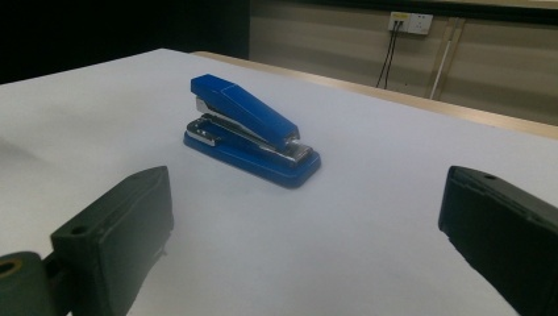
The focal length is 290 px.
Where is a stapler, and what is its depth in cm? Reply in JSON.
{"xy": [241, 133], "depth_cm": 25.4}
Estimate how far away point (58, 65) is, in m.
0.73
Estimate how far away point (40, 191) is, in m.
0.22
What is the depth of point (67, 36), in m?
0.73
